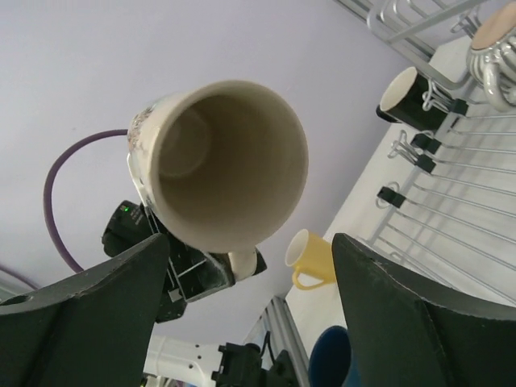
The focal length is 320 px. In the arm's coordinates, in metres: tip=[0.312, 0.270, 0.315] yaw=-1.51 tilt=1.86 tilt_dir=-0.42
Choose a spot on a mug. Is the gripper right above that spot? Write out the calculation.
Mug: pixel (492, 52)
Spot straight below the gripper: right of the image
Error right in the image: about 0.240 m, after correcting for the viewing angle (in raw pixels, the point is left of the landing spot)
Error up in the image: about 0.249 m
Image right, in the arm's axes = (cos(yaw), sin(yaw)) = (cos(-1.51), sin(-1.51)) = (0.061, -0.998)
Image up, in the arm's axes = (-sin(yaw), cos(yaw)) = (0.998, 0.061)
Move = error right * image right + error up * image up = 0.240 * (0.061, -0.998) + 0.249 * (0.998, 0.061) = (0.263, -0.224) m
Goal = tip + move = (0.312, 0.270) + (0.263, -0.224) = (0.575, 0.046) m
Distance to move = sqrt(0.263^2 + (-0.224)^2) = 0.345 m
Lined up (within 0.02 m)? 0.345 >= 0.02, so no
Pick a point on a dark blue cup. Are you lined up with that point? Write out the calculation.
Dark blue cup: pixel (332, 367)
Spot straight below the gripper: right of the image
Error right in the image: about -0.189 m
Error up in the image: about 0.202 m
Image right, in the arm's axes = (cos(yaw), sin(yaw)) = (cos(-1.51), sin(-1.51)) = (0.061, -0.998)
Image up, in the arm's axes = (-sin(yaw), cos(yaw)) = (0.998, 0.061)
Move = error right * image right + error up * image up = -0.189 * (0.061, -0.998) + 0.202 * (0.998, 0.061) = (0.190, 0.201) m
Goal = tip + move = (0.312, 0.270) + (0.190, 0.201) = (0.502, 0.471) m
Distance to move = sqrt(0.190^2 + 0.201^2) = 0.277 m
Lined up (within 0.02 m)? 0.277 >= 0.02, so no
